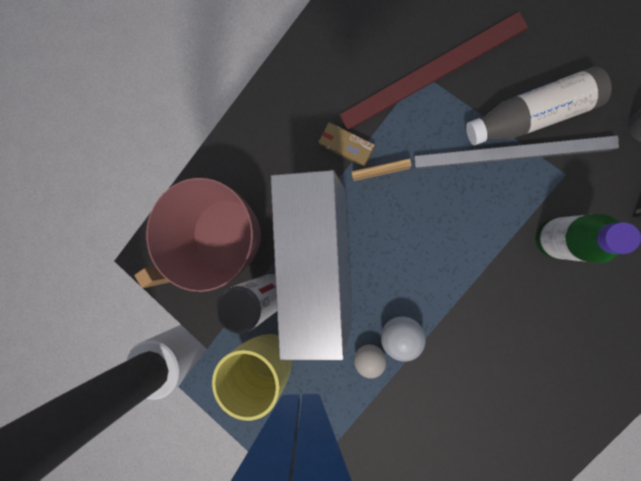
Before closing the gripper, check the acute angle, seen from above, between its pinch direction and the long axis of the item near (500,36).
25 degrees.
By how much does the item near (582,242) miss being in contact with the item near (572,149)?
8.1 centimeters.
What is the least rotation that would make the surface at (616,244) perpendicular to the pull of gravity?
0 degrees.
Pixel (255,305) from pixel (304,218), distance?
11.0 centimeters.
